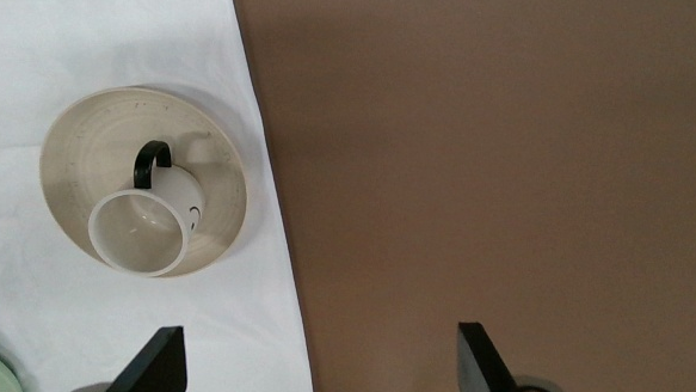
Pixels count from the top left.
If the gripper moves 10 inches in the direction it points, is it still short of the white mug, or not?
(a) No (b) Yes
(b)

lateral delta fingertips to the white mug
(a) left by 8.9 inches (b) right by 8.9 inches
(a)

